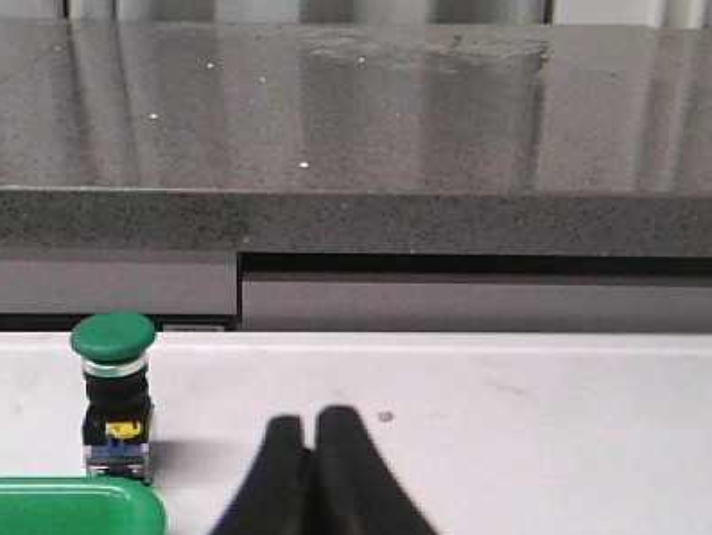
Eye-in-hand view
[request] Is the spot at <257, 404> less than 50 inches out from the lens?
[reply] Yes
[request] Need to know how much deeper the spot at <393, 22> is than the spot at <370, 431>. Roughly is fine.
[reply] 25 inches.
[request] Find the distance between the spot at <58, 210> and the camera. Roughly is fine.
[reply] Close to 20 inches.
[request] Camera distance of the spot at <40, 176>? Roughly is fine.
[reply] The spot at <40, 176> sits about 21 inches away.
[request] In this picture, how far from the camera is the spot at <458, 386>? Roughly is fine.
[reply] Looks like 20 inches.
